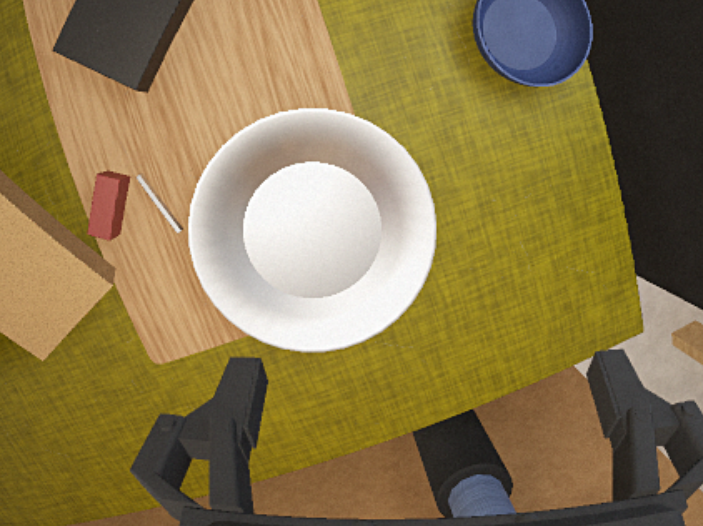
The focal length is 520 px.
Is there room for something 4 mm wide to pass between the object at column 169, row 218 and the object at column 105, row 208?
Yes
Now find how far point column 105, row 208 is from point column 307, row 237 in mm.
181
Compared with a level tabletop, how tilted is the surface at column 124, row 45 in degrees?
0
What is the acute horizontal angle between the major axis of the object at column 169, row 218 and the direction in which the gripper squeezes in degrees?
56
